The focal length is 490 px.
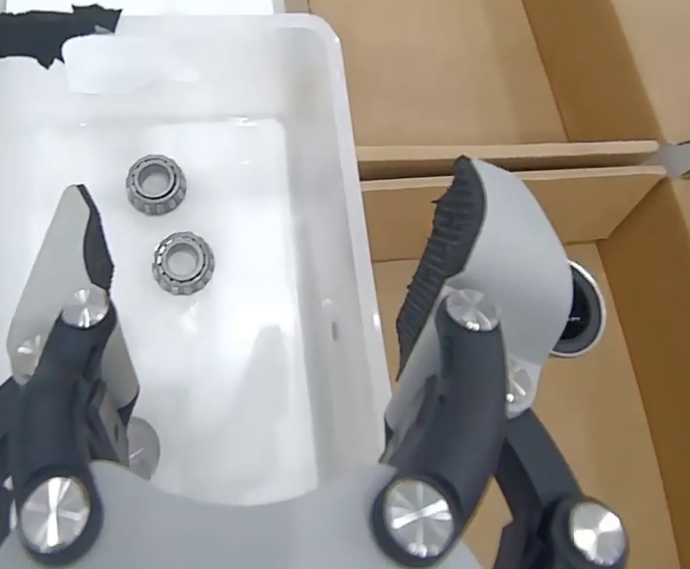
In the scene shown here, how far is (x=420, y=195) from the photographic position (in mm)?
269

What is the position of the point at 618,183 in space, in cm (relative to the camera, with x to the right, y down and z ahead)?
(15.9, -5.9, 30.0)

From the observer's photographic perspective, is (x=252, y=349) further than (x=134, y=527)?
Yes

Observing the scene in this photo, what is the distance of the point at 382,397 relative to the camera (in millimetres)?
216

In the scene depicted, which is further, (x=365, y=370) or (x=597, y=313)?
(x=597, y=313)

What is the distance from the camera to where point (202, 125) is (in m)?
0.310

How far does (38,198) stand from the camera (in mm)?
278

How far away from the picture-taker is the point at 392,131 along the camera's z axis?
33.9 centimetres

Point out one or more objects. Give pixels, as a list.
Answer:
- clear bin (334,94)

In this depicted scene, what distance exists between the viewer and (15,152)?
277 mm

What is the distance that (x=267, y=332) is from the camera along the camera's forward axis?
0.993 feet

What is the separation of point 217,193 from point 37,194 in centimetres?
11.6

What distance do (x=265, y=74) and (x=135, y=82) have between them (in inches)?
3.11

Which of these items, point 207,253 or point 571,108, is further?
point 571,108

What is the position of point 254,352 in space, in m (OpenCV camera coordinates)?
(-0.056, 0.041, 0.299)

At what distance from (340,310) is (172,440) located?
12.5 cm

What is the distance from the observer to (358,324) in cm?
22.6

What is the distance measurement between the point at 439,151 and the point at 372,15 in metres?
0.158
